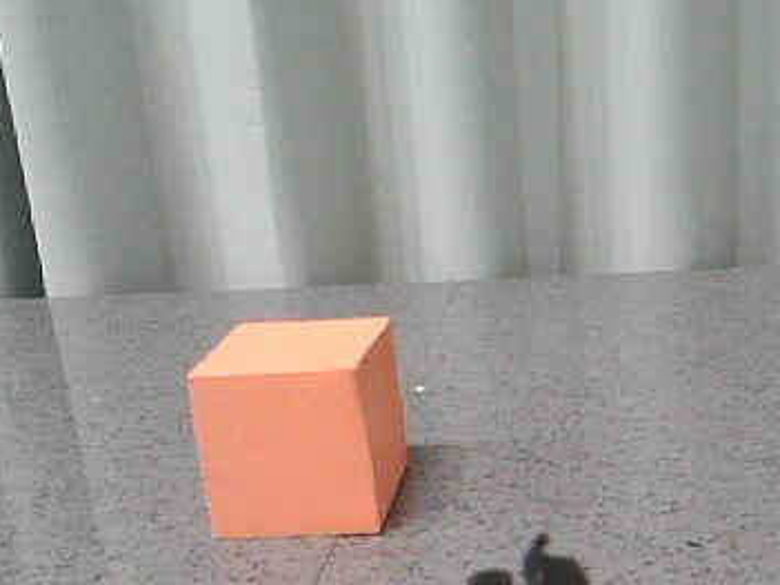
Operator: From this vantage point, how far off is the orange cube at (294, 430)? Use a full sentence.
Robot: Measured from the camera, the orange cube at (294, 430) is 37.7 cm away.
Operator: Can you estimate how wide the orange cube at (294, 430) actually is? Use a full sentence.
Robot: The orange cube at (294, 430) is approximately 8.1 cm in width.
